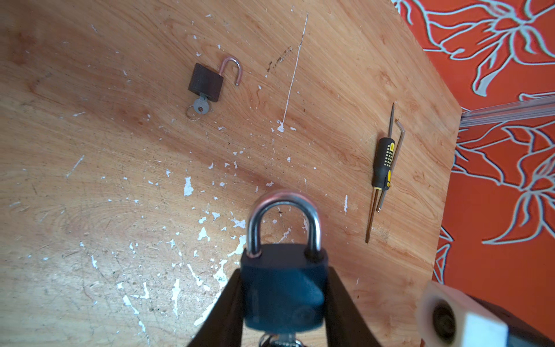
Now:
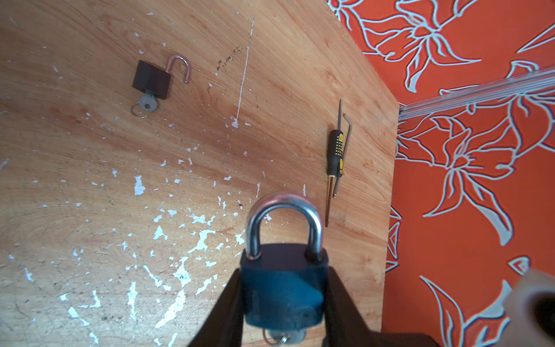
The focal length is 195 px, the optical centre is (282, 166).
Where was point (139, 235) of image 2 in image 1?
[185, 235]
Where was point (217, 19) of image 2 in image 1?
[271, 18]
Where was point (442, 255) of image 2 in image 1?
[505, 293]
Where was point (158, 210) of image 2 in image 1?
[203, 211]
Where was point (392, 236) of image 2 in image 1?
[439, 259]
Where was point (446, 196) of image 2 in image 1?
[517, 223]
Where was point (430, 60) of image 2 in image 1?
[512, 58]
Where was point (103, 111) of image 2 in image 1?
[162, 113]
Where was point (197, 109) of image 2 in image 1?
[245, 112]
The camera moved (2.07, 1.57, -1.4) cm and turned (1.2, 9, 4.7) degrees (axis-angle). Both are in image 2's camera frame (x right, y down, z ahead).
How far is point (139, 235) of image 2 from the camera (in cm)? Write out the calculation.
In image 1: (185, 235)
Lens distortion: small
Corrected for the turn = (185, 235) rotated by (-1.2, -9, -4.7) degrees = (149, 256)
Disparity in y = 256 − 235 = 21 px
Pixels from centre = 256 − 166 = 90 px
Depth = (focal length × move down − pixels from centre × move ahead) / disparity = (195 × 1.57 − 90 × (-1.4)) / 21 = (306.15 − (-126)) / 21 = 432.15 / 21 = 20.6 cm
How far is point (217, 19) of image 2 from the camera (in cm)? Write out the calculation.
In image 1: (271, 18)
Lens distortion: small, but non-square pixels can throw off triangulation
Depth by eye ≈ 28.3 cm
